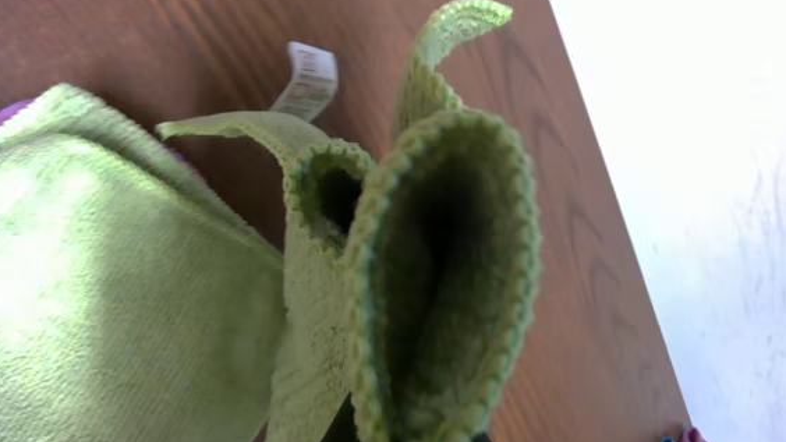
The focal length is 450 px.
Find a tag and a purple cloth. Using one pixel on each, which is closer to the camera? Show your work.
Tag: pixel (307, 94), depth ≈ 27.0 cm
Purple cloth: pixel (691, 441), depth ≈ 79.1 cm
Comparison: 27.0 < 79.1
Closer to the camera: tag
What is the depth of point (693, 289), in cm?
66.4
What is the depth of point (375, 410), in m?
0.063
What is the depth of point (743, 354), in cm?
70.9
